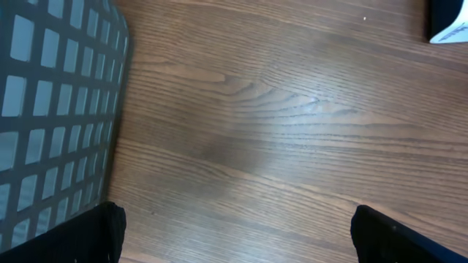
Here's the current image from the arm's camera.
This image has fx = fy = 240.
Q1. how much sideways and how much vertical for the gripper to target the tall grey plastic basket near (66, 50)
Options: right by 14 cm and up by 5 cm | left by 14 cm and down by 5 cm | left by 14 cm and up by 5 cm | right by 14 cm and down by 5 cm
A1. left by 14 cm and up by 5 cm

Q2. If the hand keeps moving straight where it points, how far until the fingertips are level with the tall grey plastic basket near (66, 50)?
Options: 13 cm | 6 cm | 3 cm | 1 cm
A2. 13 cm

